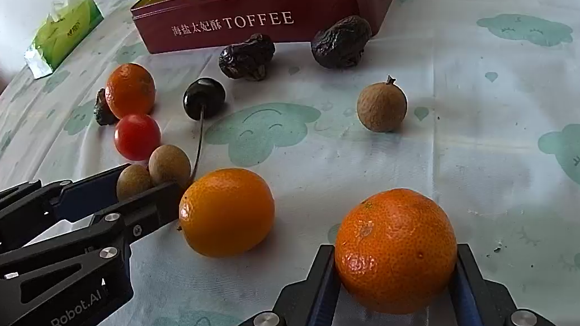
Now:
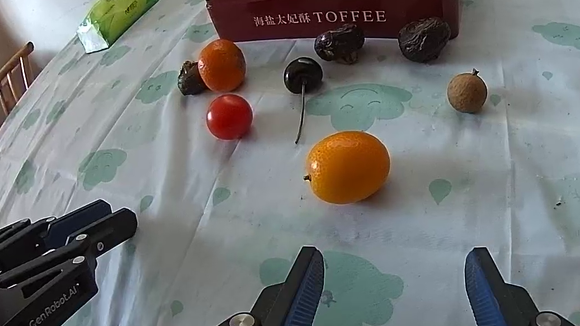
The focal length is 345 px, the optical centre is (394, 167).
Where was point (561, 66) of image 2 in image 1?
[510, 64]
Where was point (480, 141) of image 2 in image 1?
[395, 169]
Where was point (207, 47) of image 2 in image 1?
[114, 73]
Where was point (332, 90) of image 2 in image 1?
[235, 113]
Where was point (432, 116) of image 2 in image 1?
[340, 139]
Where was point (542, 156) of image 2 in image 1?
[478, 183]
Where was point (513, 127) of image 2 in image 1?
[442, 146]
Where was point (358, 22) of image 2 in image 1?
[266, 27]
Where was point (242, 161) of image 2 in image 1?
hidden
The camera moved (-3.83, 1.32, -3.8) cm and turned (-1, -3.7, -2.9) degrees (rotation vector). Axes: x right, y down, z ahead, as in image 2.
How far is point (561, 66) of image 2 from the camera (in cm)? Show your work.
Match in image 1: (510, 64)
Lens distortion: too large to triangulate
Depth: about 23.1 cm
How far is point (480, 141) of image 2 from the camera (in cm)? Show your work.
Match in image 1: (395, 169)
Lens distortion: small
Without the rotation = (395, 169) rotated by (1, 3.7, 2.9) degrees = (417, 164)
Parallax in x = 417 - 480 = -63 px
Pixels from centre = 417 - 394 = 23 px
Depth = (focal length * move right - pixels from centre * move ahead) / parallax = (345 * (-3.83) - 23 * (-3.8)) / (-63) = (-1321.35 - (-87.4)) / (-63) = -1233.95 / (-63) = 19.6 cm
